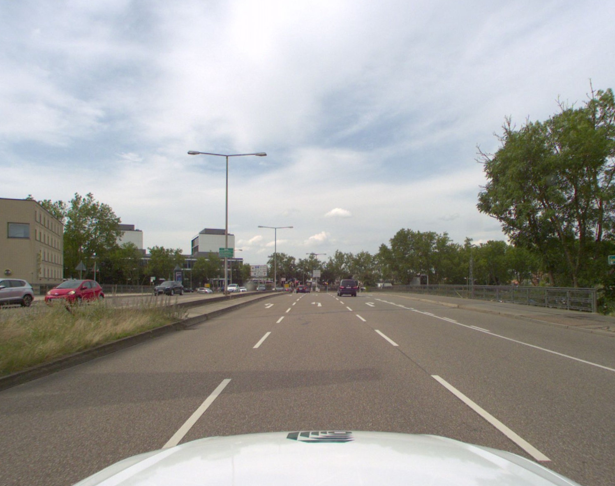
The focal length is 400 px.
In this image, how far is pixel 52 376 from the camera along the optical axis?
6.84m

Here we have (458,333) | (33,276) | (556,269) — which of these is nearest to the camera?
(458,333)

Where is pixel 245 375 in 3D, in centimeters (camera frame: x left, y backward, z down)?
(105, -653, 220)

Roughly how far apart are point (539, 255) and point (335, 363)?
58.1ft

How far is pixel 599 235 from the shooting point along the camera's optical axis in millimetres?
19620

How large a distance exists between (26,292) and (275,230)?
1731 inches

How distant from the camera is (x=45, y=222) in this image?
67.5 meters

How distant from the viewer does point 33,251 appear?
58.7m

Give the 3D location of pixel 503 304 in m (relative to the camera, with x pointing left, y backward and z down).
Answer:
(-11.19, -22.35, 3.51)

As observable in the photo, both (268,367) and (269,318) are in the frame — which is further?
(269,318)

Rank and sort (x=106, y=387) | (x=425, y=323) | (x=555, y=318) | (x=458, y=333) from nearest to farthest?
(x=106, y=387) < (x=458, y=333) < (x=425, y=323) < (x=555, y=318)

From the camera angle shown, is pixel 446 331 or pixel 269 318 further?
pixel 269 318

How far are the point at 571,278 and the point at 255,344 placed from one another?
58.5 feet

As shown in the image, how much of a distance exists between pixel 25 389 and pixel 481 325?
42.8 ft

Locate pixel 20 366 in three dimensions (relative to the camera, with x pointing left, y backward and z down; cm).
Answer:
(467, -641, 201)

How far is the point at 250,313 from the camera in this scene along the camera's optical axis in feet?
64.4

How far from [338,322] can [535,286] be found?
42.8 feet

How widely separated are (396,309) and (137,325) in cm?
1363

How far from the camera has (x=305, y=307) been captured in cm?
2298

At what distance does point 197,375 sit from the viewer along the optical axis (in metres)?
6.50

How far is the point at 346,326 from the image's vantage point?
1342cm

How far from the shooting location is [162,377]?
6.50m

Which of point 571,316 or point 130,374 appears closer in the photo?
point 130,374
